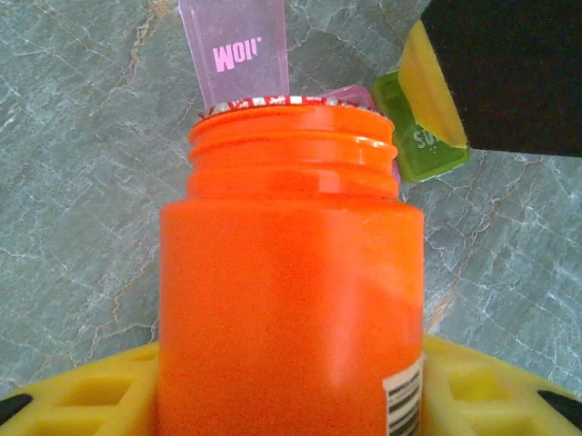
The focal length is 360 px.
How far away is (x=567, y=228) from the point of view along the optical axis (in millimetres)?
166

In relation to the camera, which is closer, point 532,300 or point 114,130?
point 114,130

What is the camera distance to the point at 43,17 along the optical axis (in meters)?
0.127

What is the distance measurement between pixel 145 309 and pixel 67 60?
0.094 m

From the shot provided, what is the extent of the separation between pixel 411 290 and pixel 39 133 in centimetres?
13.2

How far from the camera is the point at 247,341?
0.178ft

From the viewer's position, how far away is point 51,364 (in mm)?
121

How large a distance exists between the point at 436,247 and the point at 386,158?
0.322 feet

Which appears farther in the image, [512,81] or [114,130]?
[114,130]

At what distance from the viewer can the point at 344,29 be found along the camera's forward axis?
0.150 meters

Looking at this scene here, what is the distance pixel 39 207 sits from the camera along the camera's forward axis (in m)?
0.123

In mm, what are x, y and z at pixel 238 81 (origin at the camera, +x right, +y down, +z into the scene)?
(-14, -41, 107)

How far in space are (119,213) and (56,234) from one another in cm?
2.2

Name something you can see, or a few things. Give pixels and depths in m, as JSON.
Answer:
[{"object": "smooth orange bottle", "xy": [291, 300], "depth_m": 0.053}]

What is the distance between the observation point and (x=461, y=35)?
0.271ft

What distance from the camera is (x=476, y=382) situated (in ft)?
0.218

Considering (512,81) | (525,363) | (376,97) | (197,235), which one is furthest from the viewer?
(525,363)

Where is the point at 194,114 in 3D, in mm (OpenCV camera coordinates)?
(-35, -39, 135)
